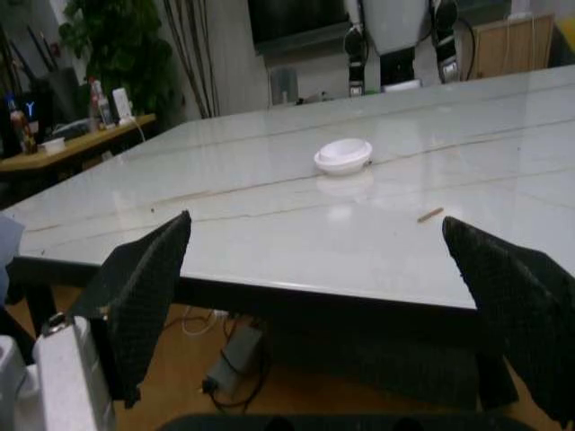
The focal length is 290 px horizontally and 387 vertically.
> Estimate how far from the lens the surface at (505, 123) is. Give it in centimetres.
49.1cm
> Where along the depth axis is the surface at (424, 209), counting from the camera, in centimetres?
33.0cm
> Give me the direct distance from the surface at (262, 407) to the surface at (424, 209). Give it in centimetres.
96.2cm
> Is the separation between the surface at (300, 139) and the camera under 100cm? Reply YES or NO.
YES
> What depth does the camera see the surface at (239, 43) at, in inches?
104.1in
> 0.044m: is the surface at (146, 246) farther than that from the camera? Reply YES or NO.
YES
